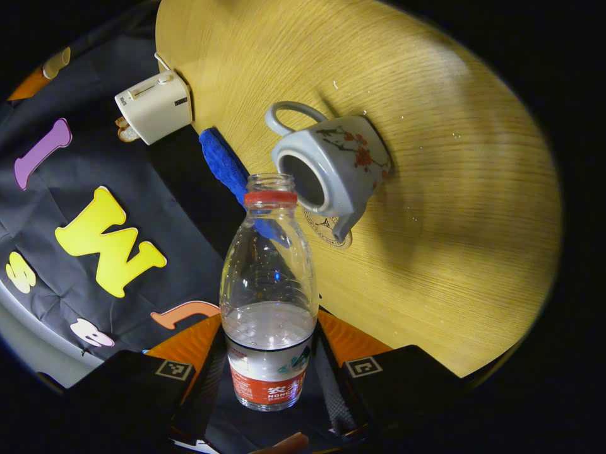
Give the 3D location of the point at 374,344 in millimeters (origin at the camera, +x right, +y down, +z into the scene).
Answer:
(43, 73, 89)

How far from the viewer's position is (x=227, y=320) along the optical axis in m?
0.092

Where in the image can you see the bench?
(468, 209)

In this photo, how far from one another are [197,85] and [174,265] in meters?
0.565

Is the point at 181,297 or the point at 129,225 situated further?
the point at 181,297

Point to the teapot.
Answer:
(332, 165)

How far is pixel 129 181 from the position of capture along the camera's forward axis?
0.394 meters

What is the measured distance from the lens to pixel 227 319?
3.62 inches

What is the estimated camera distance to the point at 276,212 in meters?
0.098

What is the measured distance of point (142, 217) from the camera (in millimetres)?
438

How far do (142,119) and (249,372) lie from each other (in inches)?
18.50

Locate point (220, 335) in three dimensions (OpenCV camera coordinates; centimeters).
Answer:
(-4.8, 7.7, 9.9)

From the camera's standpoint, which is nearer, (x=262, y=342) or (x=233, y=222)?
(x=262, y=342)

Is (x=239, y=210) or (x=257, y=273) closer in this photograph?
(x=257, y=273)

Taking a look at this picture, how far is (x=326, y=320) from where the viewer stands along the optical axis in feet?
0.396

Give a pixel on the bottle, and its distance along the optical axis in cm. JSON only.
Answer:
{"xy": [269, 296], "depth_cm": 9.1}

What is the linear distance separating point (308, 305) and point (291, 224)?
0.051 metres

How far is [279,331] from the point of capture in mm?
89

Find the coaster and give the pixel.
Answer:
(327, 228)

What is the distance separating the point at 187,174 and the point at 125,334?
0.804m

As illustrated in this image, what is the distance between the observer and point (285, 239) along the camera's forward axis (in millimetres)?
97
